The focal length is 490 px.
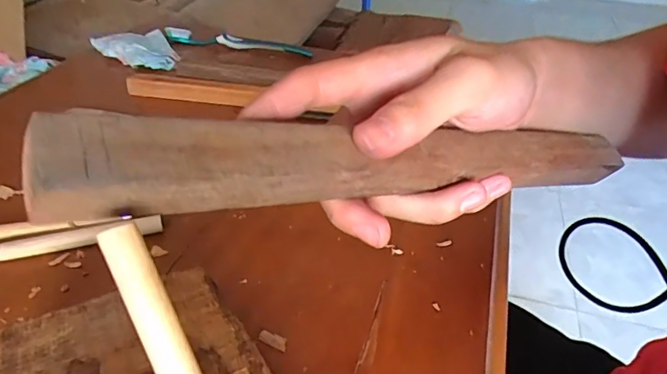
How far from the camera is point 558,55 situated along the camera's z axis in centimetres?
27.1

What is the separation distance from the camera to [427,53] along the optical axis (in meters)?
0.224

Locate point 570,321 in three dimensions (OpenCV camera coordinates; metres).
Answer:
(0.575, 0.325, 1.177)

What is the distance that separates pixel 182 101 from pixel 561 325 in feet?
3.521

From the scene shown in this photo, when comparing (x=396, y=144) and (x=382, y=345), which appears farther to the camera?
(x=382, y=345)

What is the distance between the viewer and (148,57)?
57.0 centimetres

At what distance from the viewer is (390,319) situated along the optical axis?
0.949 feet

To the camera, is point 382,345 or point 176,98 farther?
point 176,98

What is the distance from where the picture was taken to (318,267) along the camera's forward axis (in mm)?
315

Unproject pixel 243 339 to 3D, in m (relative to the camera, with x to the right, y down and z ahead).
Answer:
(-0.042, 0.071, 0.226)

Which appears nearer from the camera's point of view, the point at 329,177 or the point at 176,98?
the point at 329,177

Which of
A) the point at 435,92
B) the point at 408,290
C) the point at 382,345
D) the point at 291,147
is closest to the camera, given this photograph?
the point at 291,147

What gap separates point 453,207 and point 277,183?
0.298 ft

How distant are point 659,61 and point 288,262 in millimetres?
282

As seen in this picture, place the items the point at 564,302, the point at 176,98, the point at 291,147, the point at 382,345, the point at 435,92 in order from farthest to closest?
the point at 564,302 > the point at 176,98 > the point at 382,345 > the point at 435,92 > the point at 291,147

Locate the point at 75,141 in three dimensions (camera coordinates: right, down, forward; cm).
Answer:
(-7.7, -1.4, 14.5)

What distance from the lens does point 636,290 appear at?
122.8 centimetres

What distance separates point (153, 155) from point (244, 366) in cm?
11.1

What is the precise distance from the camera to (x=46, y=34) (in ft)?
3.333

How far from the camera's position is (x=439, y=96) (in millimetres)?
202

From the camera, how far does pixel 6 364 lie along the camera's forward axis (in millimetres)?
213

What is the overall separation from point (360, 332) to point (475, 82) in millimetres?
156

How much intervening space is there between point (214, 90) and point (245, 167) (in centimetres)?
35.2
